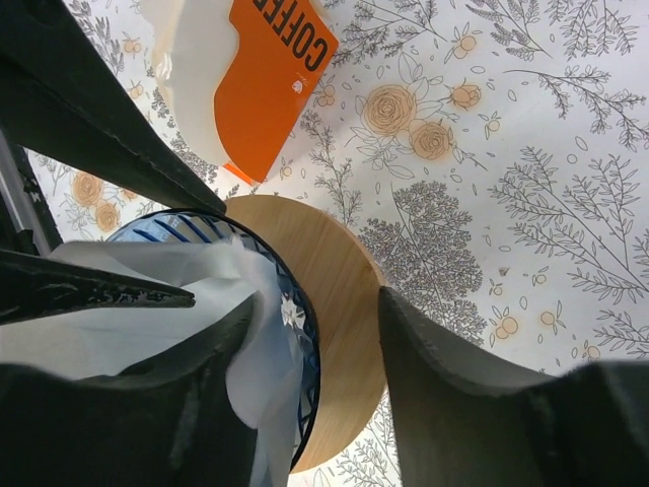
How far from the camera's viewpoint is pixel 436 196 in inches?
11.38

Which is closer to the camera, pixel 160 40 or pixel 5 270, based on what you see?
pixel 5 270

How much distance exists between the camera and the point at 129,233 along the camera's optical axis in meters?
0.132

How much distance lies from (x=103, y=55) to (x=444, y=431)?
0.463 metres

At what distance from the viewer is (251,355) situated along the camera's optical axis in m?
0.109

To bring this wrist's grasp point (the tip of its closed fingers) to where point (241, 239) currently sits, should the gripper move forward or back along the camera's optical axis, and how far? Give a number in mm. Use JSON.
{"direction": "back", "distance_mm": 21}

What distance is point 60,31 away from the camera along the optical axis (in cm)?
7.3

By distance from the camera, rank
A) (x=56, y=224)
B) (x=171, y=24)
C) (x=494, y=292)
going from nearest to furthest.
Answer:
(x=171, y=24) < (x=494, y=292) < (x=56, y=224)

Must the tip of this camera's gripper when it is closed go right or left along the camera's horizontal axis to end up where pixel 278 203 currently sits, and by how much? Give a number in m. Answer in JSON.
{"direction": "left", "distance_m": 0.019}

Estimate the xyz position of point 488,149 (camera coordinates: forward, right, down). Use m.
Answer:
(0.279, 0.113, -0.069)

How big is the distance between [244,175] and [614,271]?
27.6 centimetres

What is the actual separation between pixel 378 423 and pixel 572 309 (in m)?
0.158

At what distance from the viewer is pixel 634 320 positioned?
0.818 feet

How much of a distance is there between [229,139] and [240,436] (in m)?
0.223

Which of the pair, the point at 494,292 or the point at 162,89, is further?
the point at 494,292

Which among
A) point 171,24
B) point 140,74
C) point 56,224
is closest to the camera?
point 171,24

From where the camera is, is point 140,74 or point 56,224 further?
point 56,224

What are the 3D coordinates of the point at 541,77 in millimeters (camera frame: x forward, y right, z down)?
(270, 146, -117)

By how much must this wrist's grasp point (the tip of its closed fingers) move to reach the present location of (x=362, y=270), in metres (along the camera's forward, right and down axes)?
(0.007, 0.015, -0.011)

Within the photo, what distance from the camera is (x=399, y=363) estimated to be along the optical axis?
111 mm

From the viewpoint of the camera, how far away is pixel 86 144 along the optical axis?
0.092 metres

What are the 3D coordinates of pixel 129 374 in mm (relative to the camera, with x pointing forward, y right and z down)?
(72, -36, 23)

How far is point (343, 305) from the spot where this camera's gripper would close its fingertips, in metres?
0.012

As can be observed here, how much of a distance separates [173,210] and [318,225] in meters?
0.058

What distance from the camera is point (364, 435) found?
11.84 inches

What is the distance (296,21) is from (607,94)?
0.695ft

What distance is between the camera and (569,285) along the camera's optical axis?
261mm
